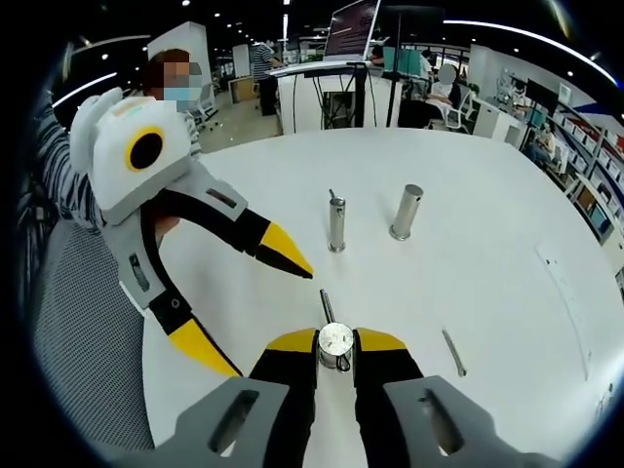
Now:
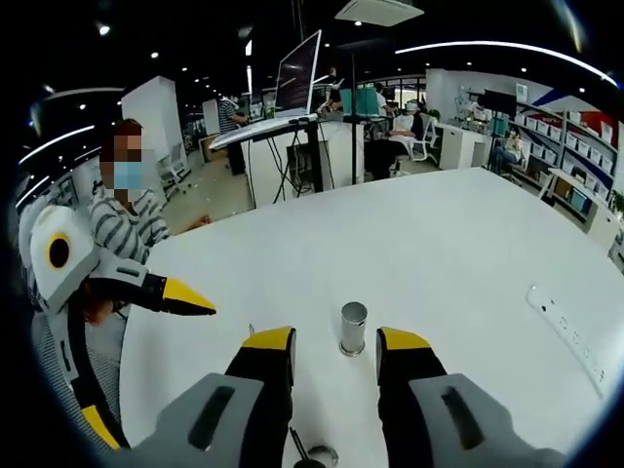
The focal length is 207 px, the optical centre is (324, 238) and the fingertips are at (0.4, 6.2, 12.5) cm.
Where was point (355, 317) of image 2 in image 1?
[415, 191]
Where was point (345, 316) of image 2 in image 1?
[408, 190]
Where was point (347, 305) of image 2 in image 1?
[408, 185]
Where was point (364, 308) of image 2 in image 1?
[421, 189]
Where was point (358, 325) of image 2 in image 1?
[416, 199]
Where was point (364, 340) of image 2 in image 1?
[410, 229]
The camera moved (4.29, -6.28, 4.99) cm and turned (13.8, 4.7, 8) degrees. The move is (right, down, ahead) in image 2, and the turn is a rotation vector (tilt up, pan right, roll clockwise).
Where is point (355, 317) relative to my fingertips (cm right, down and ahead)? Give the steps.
Same point in image 1: (415, 191)
Lens distortion: too large to triangulate
Depth ≈ 14.2 cm
Right of the camera ≈ 2.3 cm
Down from the camera ≈ 5.8 cm
From the fingertips = (right, down, depth) - fingertips = (2.3, 5.8, 14.2) - (0.4, 6.2, 12.5) = (1.9, -0.4, 1.7) cm
Is that point where the fingertips would close? no
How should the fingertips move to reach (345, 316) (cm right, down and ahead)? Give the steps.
Same point in image 1: (408, 190)
Lens distortion: too large to triangulate
Depth ≈ 14.4 cm
Right of the camera ≈ 1.5 cm
Down from the camera ≈ 5.7 cm
From the fingertips = (right, down, depth) - fingertips = (1.5, 5.7, 14.4) - (0.4, 6.2, 12.5) = (1.1, -0.5, 1.9) cm
Is that point where the fingertips would close? no
